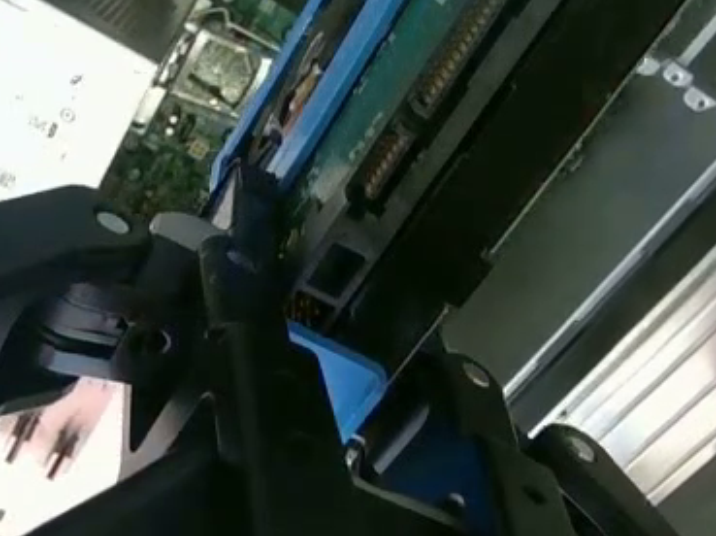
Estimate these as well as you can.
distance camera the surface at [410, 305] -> 128 millimeters
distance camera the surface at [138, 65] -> 328 millimeters
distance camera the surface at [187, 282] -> 117 millimeters
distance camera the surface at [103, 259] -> 103 millimeters
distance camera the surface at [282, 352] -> 99 millimeters
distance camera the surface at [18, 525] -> 679 millimeters
